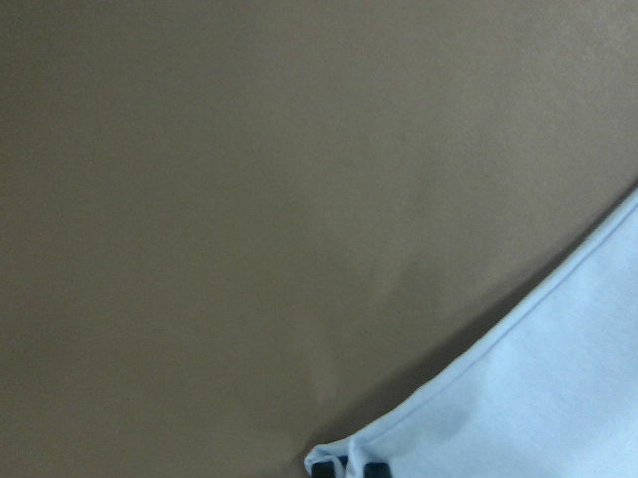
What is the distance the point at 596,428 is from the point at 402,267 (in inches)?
3.75

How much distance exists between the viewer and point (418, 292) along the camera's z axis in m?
0.160

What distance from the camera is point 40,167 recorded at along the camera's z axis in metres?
0.145

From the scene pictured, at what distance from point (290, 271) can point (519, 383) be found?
9.1cm

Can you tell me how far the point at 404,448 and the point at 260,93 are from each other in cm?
13.0

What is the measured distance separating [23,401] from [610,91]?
223mm

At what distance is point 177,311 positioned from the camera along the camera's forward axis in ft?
0.498

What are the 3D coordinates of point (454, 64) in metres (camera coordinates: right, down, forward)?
(0.046, -0.059, 0.158)

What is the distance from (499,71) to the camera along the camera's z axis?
0.159m

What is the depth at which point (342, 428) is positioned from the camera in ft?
0.522

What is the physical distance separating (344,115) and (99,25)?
0.268ft

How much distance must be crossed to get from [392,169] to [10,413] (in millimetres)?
147

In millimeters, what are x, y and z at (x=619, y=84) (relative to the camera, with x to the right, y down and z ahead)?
(106, -55, 164)

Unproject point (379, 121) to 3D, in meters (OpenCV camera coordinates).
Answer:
(0.020, -0.039, 0.156)

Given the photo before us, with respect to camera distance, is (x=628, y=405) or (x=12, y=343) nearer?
(x=12, y=343)

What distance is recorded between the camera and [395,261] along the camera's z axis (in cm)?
15.8

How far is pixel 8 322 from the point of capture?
0.147 metres

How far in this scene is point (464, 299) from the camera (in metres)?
0.162

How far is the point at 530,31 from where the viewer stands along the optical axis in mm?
160

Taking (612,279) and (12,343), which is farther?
(612,279)
